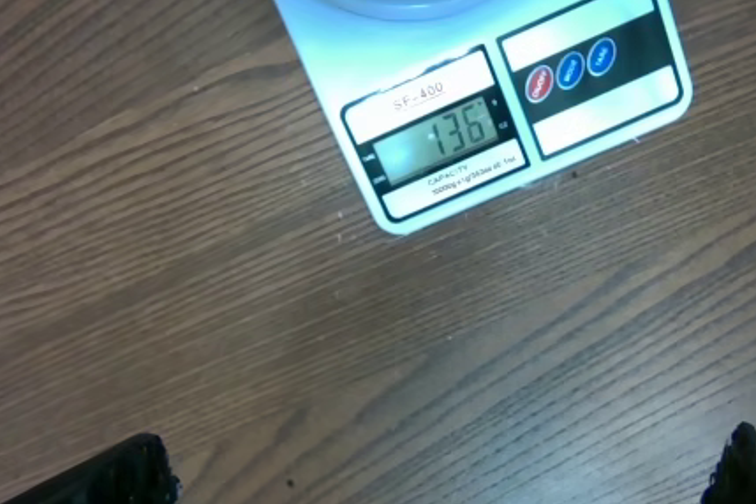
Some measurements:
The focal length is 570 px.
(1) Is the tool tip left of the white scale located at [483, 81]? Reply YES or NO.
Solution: YES
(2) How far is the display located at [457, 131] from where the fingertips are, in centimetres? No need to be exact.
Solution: 18
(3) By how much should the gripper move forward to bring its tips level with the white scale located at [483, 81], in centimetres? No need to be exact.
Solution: 19
